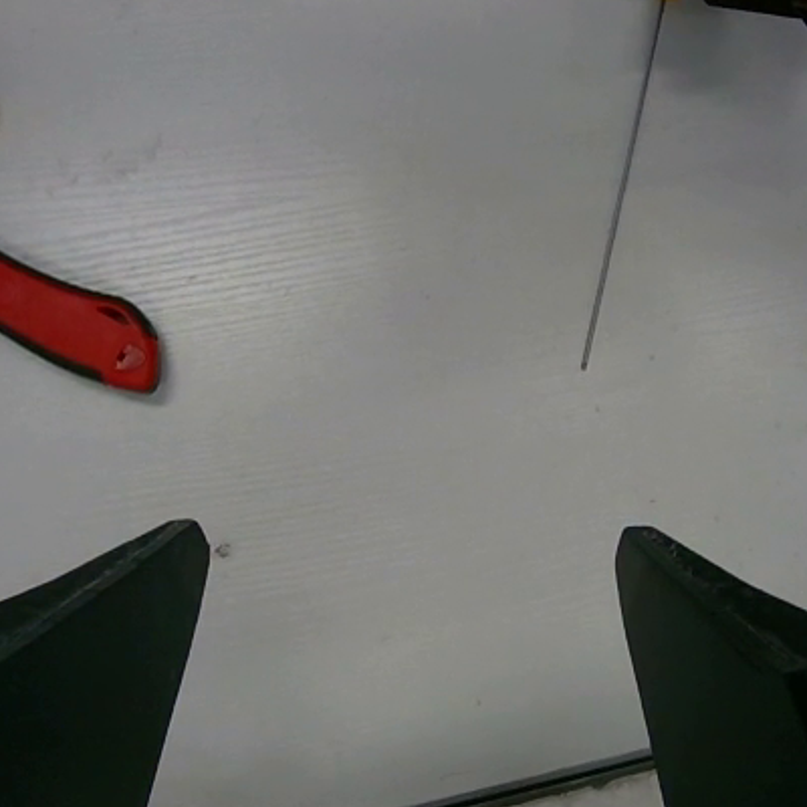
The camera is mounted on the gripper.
**Question:** In a horizontally flipped copy of this image, which side of the red plastic utility knife at pixel 5,301 would the thin metal rod at pixel 624,186 be on, left or right?
[a] left
[b] right
**Answer:** a

**Question:** Which of the red plastic utility knife at pixel 5,301 or the thin metal rod at pixel 624,186 does not have the other one to its right, from the camera's view?
[a] the thin metal rod
[b] the red plastic utility knife
**Answer:** a

